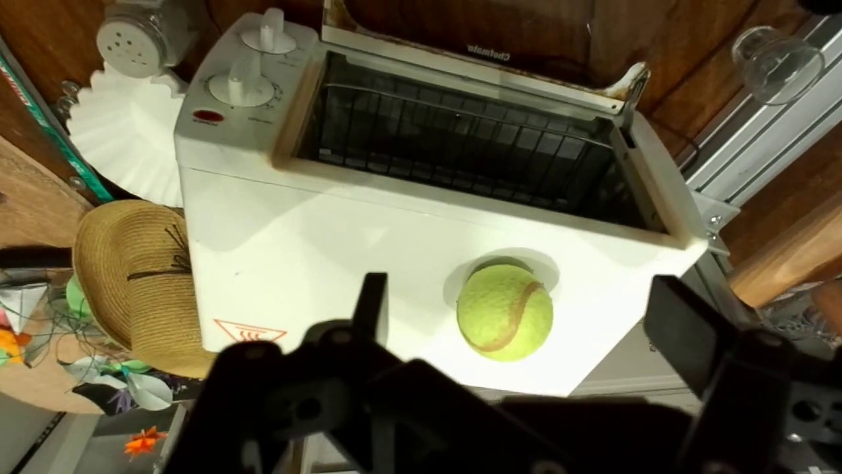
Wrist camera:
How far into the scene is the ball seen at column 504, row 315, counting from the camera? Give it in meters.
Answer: 0.296 m
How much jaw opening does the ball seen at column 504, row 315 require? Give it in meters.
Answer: 0.063 m
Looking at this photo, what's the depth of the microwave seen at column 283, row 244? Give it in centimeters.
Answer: 31.9 cm
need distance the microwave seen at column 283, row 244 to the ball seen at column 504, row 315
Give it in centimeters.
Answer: 15.1 cm
